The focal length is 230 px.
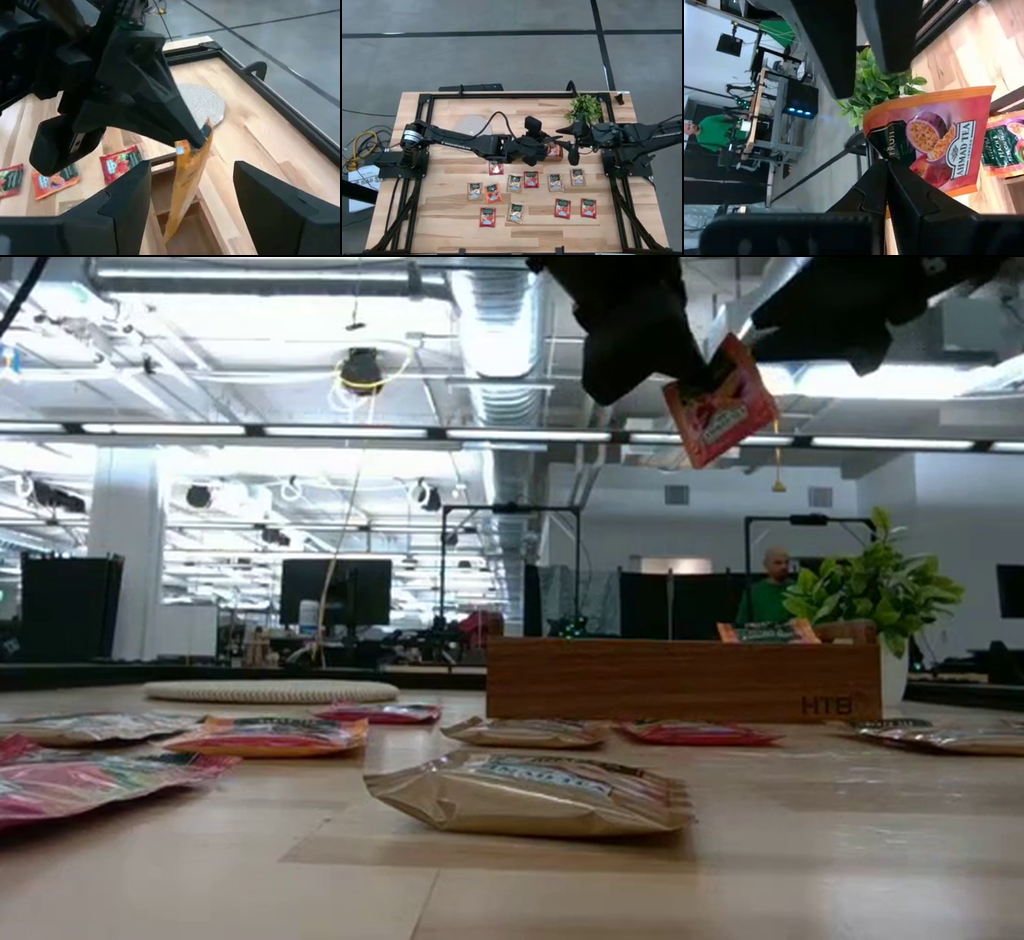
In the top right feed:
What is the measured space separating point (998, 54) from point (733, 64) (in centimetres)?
402.4

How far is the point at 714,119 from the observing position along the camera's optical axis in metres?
3.343

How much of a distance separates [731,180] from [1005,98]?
12.834 ft

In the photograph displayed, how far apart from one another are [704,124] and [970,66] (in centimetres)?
375.6

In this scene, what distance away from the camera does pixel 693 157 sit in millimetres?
3413

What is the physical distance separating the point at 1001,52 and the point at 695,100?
13.649 feet

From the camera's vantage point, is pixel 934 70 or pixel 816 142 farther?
pixel 816 142

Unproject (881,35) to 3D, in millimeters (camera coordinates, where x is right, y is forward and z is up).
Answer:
(9, 72, 29)

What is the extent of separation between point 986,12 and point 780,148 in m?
3.227

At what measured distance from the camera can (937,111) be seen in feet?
0.344

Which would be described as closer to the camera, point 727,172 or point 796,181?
point 727,172

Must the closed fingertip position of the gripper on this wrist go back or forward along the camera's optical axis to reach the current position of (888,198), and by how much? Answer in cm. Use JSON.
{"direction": "back", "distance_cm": 1.9}

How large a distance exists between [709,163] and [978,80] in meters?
3.941

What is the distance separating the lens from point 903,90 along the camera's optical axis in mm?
347

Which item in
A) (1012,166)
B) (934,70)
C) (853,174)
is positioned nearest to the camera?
(1012,166)

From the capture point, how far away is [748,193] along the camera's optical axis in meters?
3.519

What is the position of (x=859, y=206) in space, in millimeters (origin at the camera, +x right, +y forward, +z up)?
(2, 63, -22)

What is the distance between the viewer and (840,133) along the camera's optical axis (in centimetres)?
273.7

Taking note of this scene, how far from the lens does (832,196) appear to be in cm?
266.0

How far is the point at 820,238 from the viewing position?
36mm

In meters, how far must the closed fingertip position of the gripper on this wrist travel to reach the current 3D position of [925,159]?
0.021

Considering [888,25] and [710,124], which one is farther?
[710,124]

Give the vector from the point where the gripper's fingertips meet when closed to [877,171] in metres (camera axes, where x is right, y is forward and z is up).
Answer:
(-0.007, -0.019, 0.003)

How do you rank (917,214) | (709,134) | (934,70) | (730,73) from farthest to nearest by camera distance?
(730,73)
(709,134)
(934,70)
(917,214)

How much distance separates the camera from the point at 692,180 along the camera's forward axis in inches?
130.16

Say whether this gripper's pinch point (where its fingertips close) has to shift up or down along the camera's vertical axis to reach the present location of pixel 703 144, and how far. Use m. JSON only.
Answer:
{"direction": "down", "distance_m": 0.227}

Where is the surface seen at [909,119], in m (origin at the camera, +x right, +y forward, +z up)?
(0.026, 0.105, 0.004)
